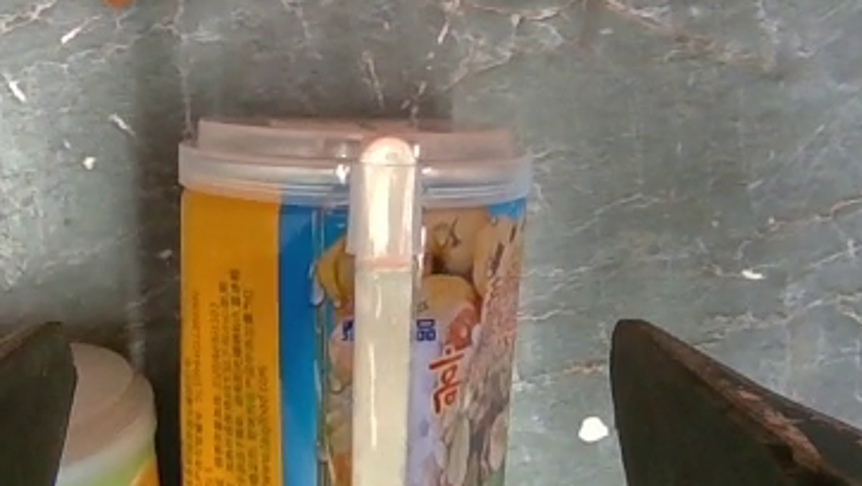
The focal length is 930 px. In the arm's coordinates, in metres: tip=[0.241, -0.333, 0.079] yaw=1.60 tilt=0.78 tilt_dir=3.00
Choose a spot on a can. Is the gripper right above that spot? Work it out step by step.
Can: at (270, 287)
Spot straight below the gripper: (335, 345)
Offset right in the picture ≈ -0.010 m
Offset up in the picture ≈ 0.009 m
Picture right, in the arm's axes = (cos(yaw), sin(yaw)) = (cos(1.60), sin(1.60)) = (-0.029, 1.000)
Picture up, in the arm's axes = (-sin(yaw), cos(yaw)) = (-1.000, -0.029)
Move = offset right × picture right + offset up × picture up = -0.010 × (-0.029, 1.000) + 0.009 × (-1.000, -0.029) = (-0.009, -0.010) m
Target = tip + move = (0.241, -0.333) + (-0.009, -0.010) = (0.232, -0.343) m
Length of the move = √((-0.009)² + (-0.010)²) = 0.013 m
Lined up (within 0.02 m)? 0.013 < 0.02, so yes
